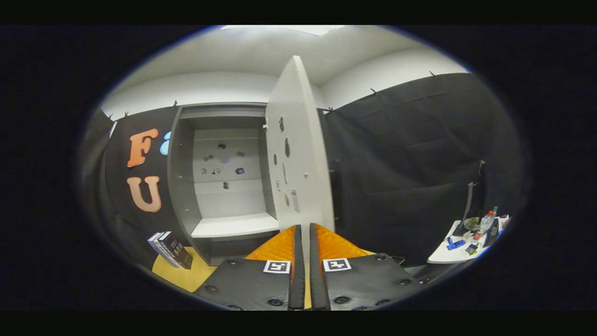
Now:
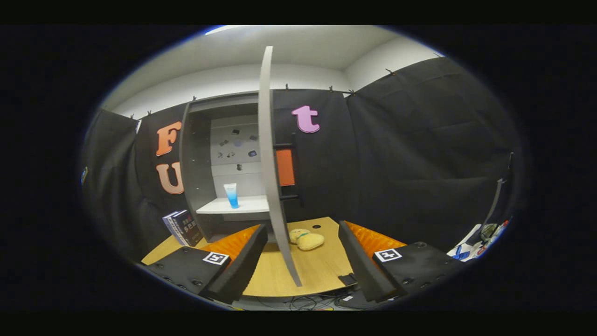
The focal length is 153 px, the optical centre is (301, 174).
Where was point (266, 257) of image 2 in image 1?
hidden
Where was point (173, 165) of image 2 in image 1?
[147, 179]
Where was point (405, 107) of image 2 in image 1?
[383, 127]
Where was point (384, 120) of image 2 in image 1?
[361, 138]
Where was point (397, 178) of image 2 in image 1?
[374, 191]
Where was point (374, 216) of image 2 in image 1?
[354, 226]
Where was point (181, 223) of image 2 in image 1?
[169, 246]
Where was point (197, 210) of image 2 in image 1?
[189, 234]
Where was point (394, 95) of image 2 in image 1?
[372, 116]
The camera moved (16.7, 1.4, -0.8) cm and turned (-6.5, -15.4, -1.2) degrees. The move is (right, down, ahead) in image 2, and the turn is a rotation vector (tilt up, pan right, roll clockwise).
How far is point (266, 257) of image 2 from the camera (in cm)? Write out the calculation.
In image 1: hidden, so can't triangulate
Depth by eye: about 59.1 cm
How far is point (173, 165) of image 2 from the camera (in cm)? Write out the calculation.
In image 1: (147, 179)
Lens distortion: too large to triangulate
Depth by eye: about 85.8 cm
